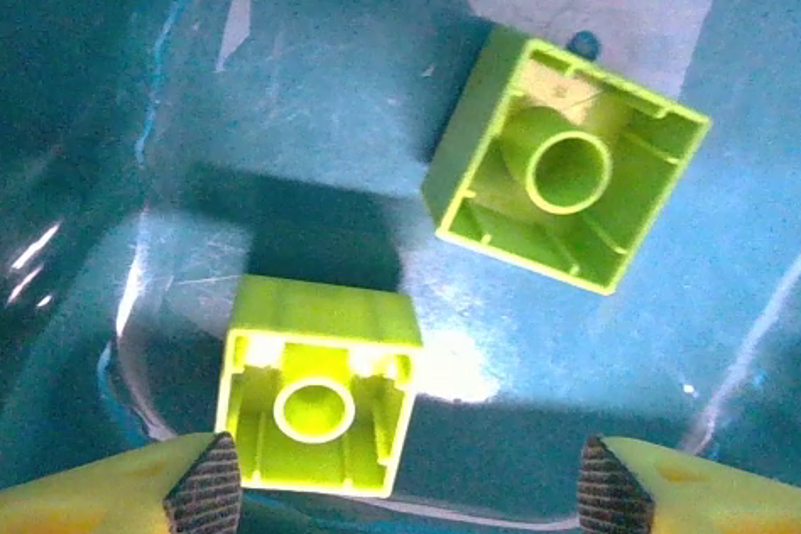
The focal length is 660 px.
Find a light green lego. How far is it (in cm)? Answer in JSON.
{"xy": [560, 159], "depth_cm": 10.6}
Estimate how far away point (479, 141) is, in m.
0.096
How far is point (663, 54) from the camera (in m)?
0.116
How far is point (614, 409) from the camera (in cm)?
14.5
